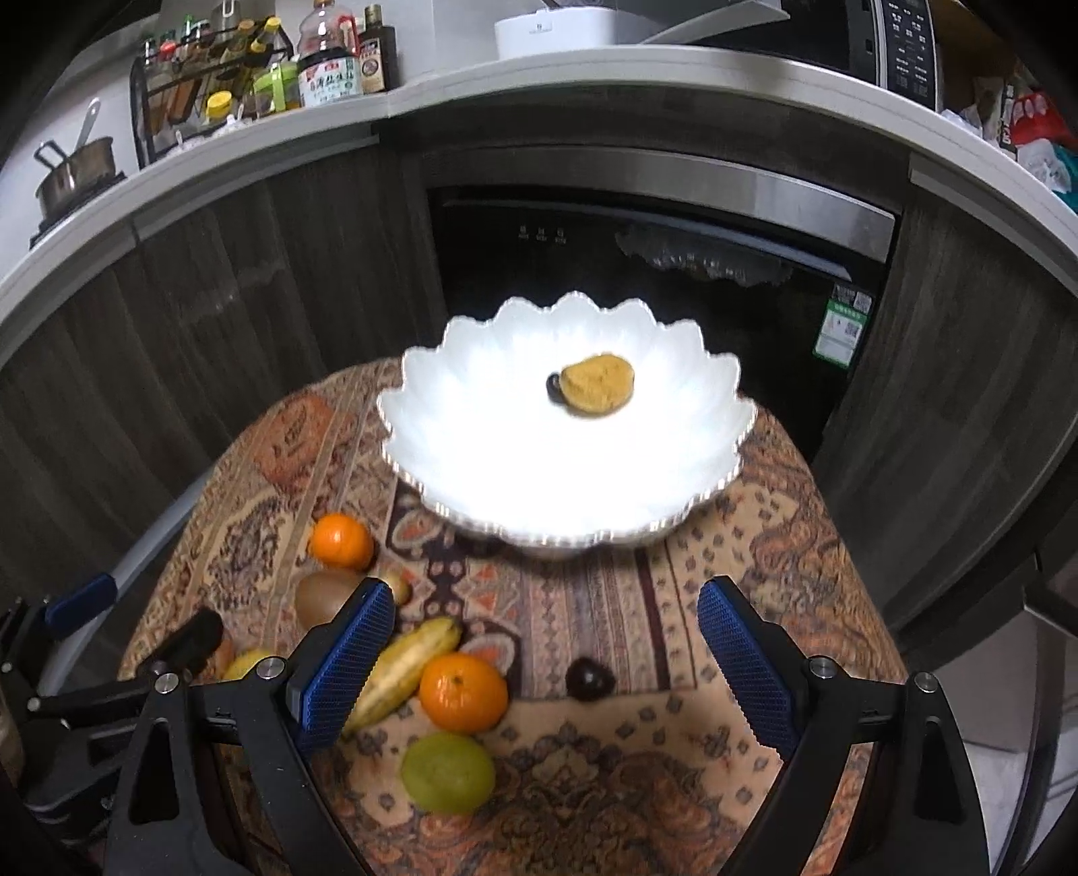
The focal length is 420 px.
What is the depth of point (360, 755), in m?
0.18
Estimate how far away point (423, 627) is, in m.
0.23
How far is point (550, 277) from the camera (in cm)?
50.1
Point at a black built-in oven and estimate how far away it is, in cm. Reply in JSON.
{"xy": [661, 269], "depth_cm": 41.1}
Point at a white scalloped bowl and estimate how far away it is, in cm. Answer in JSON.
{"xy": [471, 444], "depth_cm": 34.8}
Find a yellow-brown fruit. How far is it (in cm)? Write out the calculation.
Pixel: (599, 384)
Edge pixels: (588, 358), (609, 412)
Size in pixels = sqrt((609 - 588)**2 + (412 - 358)**2) = 58 px
True size ~ 5.0 cm
Depth = focal length * true size / size in pixels = 420 * 5.0 / 58 = 36.2 cm
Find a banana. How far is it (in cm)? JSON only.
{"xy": [403, 670], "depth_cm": 20.5}
